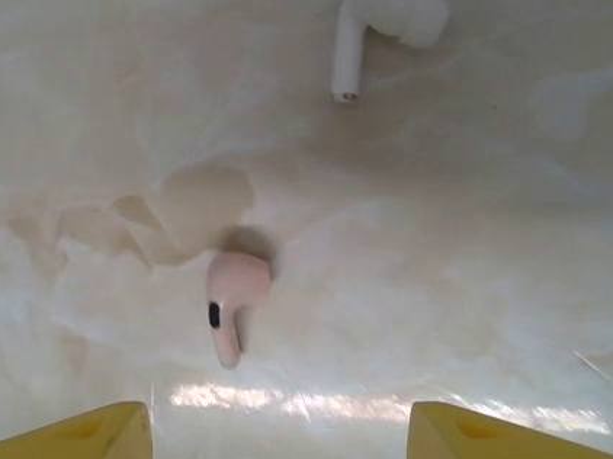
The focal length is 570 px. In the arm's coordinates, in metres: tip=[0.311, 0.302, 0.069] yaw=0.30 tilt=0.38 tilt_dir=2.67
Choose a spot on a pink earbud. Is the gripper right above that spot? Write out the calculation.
Pink earbud: pixel (238, 276)
Where the gripper would land: (339, 309)
Gap right in the picture ≈ -0.024 m
Gap up in the picture ≈ 0.011 m
Picture right, in the arm's axes = (cos(yaw), sin(yaw)) = (cos(0.30), sin(0.30)) = (0.955, 0.296)
Picture up, in the arm's axes = (-sin(yaw), cos(yaw)) = (-0.296, 0.955)
Move = gap right * picture right + gap up * picture up = -0.024 * (0.955, 0.296) + 0.011 * (-0.296, 0.955) = (-0.026, 0.003) m
Goal = tip + move = (0.311, 0.302) + (-0.026, 0.003) = (0.285, 0.305) m
Distance to move = sqrt((-0.026)^2 + 0.003^2) = 0.026 m
Lined up (within 0.02 m)? 0.026 >= 0.02, so no
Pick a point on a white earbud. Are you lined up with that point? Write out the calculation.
White earbud: pixel (387, 0)
Where the gripper would land: (339, 309)
Gap right in the picture ≈ 0.011 m
Gap up in the picture ≈ 0.074 m
Picture right, in the arm's axes = (cos(yaw), sin(yaw)) = (cos(0.30), sin(0.30)) = (0.955, 0.296)
Picture up, in the arm's axes = (-sin(yaw), cos(yaw)) = (-0.296, 0.955)
Move = gap right * picture right + gap up * picture up = 0.011 * (0.955, 0.296) + 0.074 * (-0.296, 0.955) = (-0.011, 0.074) m
Goal = tip + move = (0.311, 0.302) + (-0.011, 0.074) = (0.300, 0.376) m
Distance to move = sqrt((-0.011)^2 + 0.074^2) = 0.075 m
Lined up (within 0.02 m)? 0.075 >= 0.02, so no
